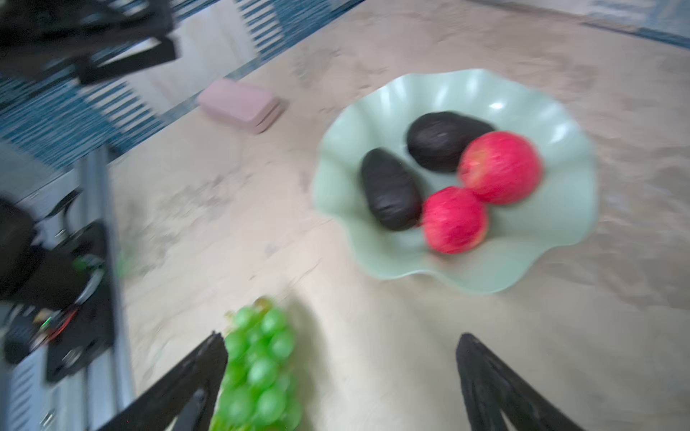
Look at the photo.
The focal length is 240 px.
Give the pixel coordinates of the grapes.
261,362

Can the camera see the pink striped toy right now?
nope

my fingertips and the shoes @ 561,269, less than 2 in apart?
not in view

